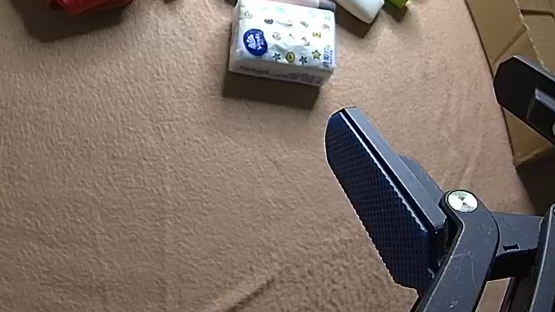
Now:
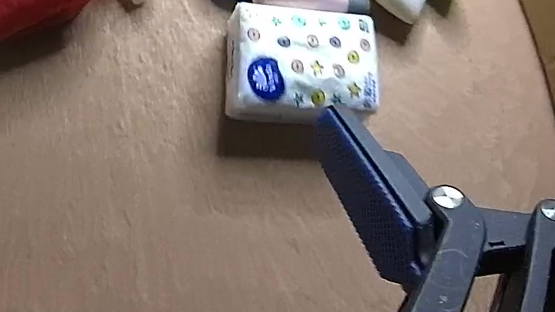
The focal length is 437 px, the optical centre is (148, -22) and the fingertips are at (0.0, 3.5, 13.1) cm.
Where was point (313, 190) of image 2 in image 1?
[290, 127]
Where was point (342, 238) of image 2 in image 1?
[312, 164]
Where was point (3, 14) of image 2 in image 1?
out of view
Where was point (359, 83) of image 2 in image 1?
[320, 51]
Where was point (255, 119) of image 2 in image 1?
[249, 73]
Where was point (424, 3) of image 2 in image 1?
[379, 9]
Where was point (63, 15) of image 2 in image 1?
out of view
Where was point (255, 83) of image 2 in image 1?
[248, 44]
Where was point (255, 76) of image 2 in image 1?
[248, 40]
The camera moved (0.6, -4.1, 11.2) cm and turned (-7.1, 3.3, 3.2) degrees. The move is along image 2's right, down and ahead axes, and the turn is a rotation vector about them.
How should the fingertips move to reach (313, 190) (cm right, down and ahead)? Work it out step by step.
In image 1: (290, 127)
Lens distortion: too large to triangulate
Estimated depth ≈ 18.7 cm
Right of the camera ≈ 8.2 cm
Down from the camera ≈ 10.5 cm
From the fingertips = (right, down, depth) - fingertips = (8.2, 10.5, 18.7) - (0.0, 3.5, 13.1) = (8.2, 7.0, 5.6) cm
Is that point where the fingertips would close? no
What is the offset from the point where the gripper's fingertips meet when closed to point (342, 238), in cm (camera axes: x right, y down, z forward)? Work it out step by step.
In image 1: (312, 164)
Lens distortion: too large to triangulate
Estimated depth ≈ 17.3 cm
Right of the camera ≈ 9.7 cm
Down from the camera ≈ 12.9 cm
From the fingertips = (right, down, depth) - fingertips = (9.7, 12.9, 17.3) - (0.0, 3.5, 13.1) = (9.7, 9.4, 4.2) cm
Is that point where the fingertips would close? no
